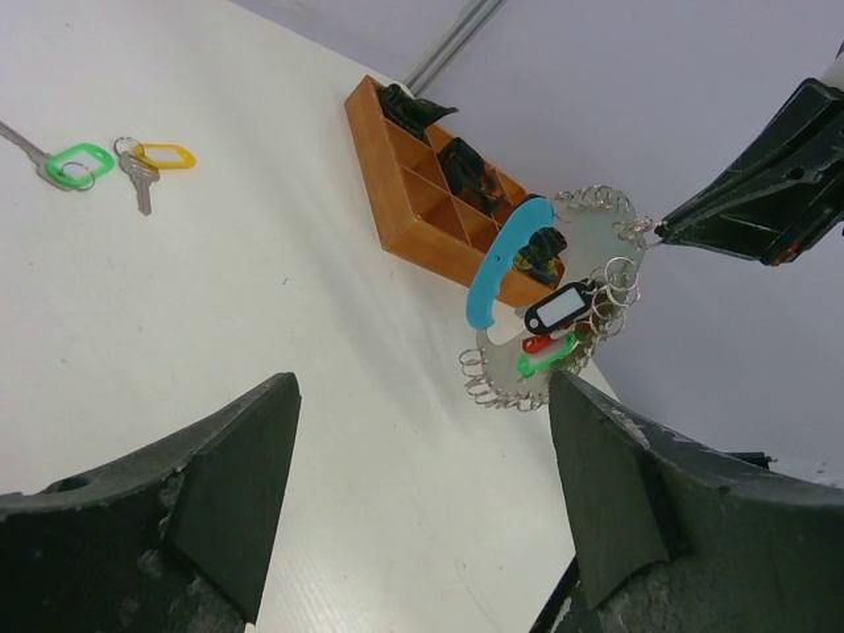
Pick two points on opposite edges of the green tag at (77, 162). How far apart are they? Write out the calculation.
Actual size: about 2.5 cm
Edges: (66, 149), (94, 181)
Size in the image = sqrt((94 - 66)^2 + (181 - 149)^2) = 43 px
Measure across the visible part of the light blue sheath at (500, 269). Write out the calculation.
Actual size: about 11.3 cm
Edges: (469, 322), (544, 197)
Size in the image = sqrt((544 - 469)^2 + (322 - 197)^2) = 146 px
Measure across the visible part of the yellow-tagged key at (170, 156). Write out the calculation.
Actual size: about 4.2 cm
Edges: (137, 156), (193, 156)
Size in the image = 193 - 137 = 56 px
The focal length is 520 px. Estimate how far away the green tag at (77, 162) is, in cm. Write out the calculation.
Depth = focal length * actual size / size in the image = 520 * 2.5 / 43 = 30.2 cm
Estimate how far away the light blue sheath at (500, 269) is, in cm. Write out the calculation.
Depth = focal length * actual size / size in the image = 520 * 11.3 / 146 = 40.2 cm
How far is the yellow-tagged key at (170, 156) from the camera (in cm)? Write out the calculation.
Depth = focal length * actual size / size in the image = 520 * 4.2 / 56 = 39.0 cm
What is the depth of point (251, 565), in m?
0.11
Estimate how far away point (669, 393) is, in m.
0.79
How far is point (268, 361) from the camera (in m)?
0.34
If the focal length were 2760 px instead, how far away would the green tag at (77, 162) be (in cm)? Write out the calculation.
Depth = focal length * actual size / size in the image = 2760 * 2.5 / 43 = 160.5 cm
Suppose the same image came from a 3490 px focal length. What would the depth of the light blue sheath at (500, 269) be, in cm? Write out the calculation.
Depth = focal length * actual size / size in the image = 3490 * 11.3 / 146 = 270.1 cm
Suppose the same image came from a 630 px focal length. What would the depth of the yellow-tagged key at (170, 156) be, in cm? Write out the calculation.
Depth = focal length * actual size / size in the image = 630 * 4.2 / 56 = 47.2 cm
